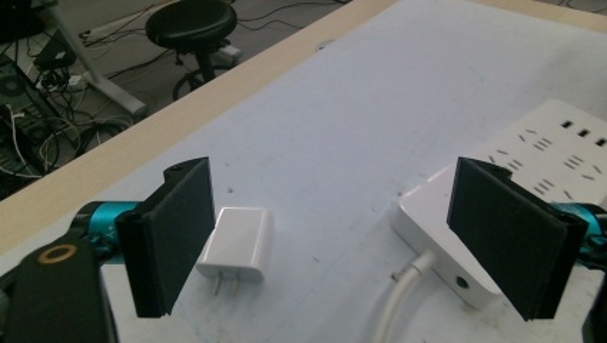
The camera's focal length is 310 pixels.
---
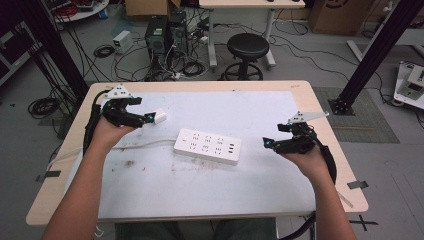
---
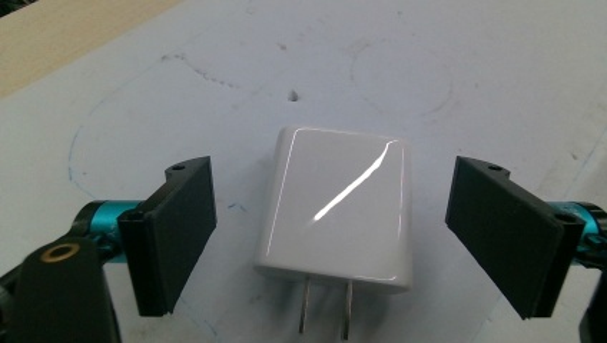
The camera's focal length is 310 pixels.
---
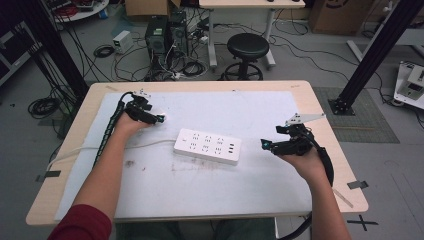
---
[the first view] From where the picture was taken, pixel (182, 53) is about 1.040 meters away.
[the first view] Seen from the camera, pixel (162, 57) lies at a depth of 1.678 meters.
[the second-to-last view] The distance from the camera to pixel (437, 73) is 0.154 meters.
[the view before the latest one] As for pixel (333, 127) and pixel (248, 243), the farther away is pixel (333, 127).
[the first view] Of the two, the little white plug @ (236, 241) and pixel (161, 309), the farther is the little white plug @ (236, 241).
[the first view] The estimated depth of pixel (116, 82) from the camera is 1.542 meters.
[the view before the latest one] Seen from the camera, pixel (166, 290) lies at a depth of 0.069 meters.
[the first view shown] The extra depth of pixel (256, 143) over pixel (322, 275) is 0.092 meters.
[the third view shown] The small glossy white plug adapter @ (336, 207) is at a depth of 0.100 meters.
